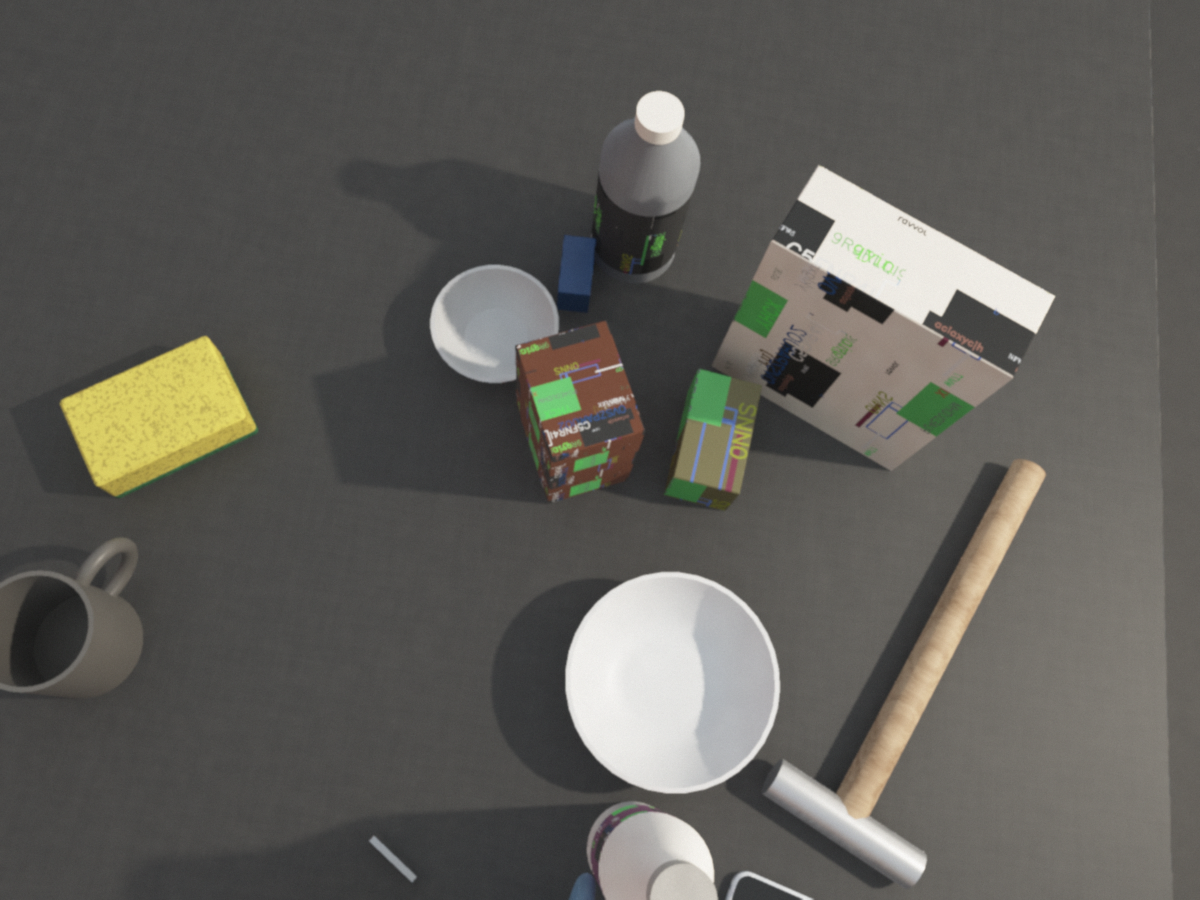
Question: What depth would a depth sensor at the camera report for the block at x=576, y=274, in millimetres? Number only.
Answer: 744

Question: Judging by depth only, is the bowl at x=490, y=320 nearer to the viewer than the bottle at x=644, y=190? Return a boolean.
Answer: false

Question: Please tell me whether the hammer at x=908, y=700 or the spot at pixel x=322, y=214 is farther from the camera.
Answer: spot at pixel x=322, y=214

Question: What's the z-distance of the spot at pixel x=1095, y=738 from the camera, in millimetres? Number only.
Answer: 703

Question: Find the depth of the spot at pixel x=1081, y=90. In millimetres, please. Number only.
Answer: 863

